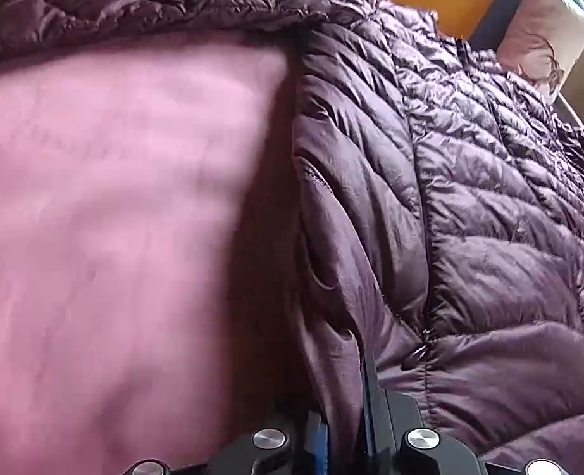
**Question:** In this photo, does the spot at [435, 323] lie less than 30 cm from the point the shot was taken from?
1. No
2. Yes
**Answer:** 2

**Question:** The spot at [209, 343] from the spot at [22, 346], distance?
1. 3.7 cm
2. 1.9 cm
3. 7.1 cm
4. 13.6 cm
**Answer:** 3

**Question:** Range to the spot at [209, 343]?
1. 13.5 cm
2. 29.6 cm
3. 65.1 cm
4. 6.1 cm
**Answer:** 1

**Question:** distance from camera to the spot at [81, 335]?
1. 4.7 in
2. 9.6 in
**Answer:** 1

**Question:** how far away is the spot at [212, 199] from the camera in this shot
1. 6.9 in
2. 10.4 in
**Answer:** 1

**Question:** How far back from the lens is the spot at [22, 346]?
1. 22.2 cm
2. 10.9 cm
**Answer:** 2

